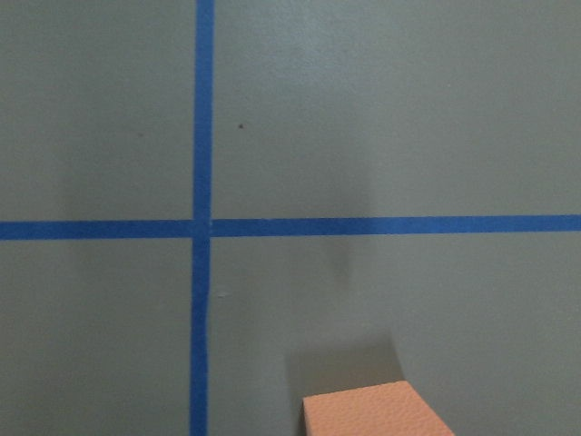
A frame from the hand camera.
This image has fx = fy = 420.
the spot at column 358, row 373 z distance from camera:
24.0 centimetres
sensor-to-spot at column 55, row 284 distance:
22.2 centimetres
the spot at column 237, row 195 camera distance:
23.1 centimetres
